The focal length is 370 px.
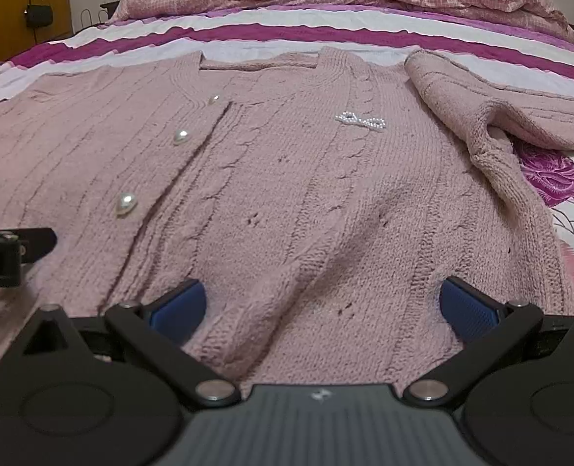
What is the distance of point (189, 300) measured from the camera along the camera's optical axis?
4.74 inches

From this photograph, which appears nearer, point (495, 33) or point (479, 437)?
point (479, 437)

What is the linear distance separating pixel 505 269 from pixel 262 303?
0.336 feet

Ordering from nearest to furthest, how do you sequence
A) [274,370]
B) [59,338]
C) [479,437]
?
[479,437]
[59,338]
[274,370]

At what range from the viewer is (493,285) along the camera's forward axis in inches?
5.17

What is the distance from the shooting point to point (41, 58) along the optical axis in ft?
2.064

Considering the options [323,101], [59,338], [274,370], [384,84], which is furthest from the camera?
[384,84]

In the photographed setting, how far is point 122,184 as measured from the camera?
0.634 ft

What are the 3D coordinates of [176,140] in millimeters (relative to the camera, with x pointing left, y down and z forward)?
(72, -58, 223)

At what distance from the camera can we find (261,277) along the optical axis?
0.143 metres

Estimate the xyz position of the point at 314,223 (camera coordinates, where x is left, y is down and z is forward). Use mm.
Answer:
(-13, -4, 164)

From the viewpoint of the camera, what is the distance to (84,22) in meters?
2.082

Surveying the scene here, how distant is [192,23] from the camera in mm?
717

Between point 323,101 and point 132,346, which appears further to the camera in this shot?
point 323,101

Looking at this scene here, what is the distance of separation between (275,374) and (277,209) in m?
0.083

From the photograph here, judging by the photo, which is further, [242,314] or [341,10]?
[341,10]

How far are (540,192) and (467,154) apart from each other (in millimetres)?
53

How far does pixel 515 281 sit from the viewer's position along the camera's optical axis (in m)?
0.131

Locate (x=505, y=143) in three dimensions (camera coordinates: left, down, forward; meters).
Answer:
(-0.129, -0.051, 0.184)

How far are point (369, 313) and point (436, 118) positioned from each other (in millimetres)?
188

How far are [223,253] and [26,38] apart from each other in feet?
8.676

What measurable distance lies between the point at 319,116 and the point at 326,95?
0.044 meters

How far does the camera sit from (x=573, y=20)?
146.9 centimetres
